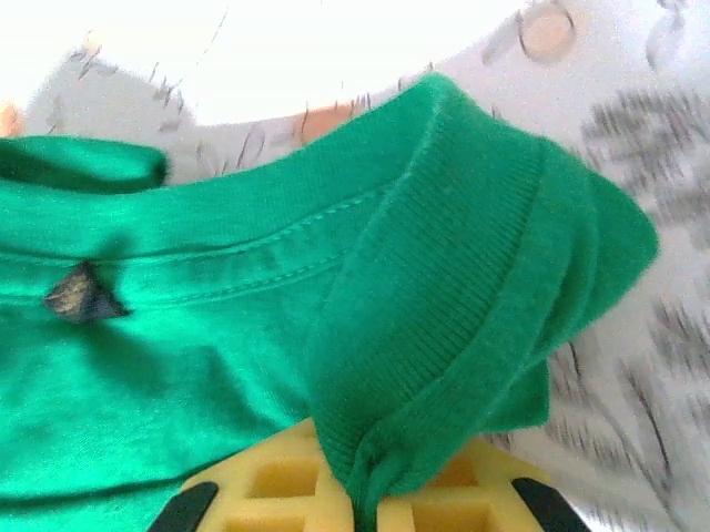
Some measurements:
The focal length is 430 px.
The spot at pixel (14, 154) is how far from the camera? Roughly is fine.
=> That's 11 cm.
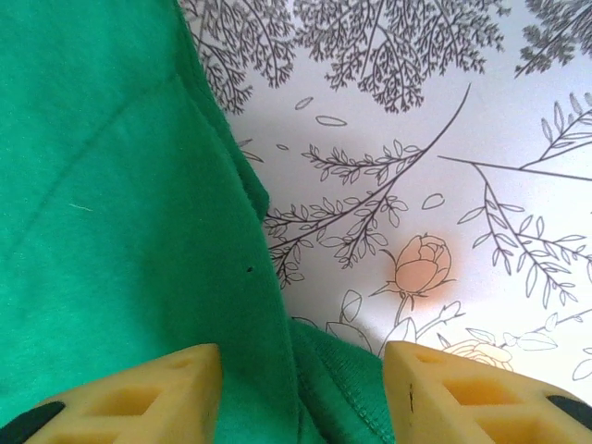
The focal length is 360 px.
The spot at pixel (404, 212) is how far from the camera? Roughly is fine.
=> That's 11 cm.
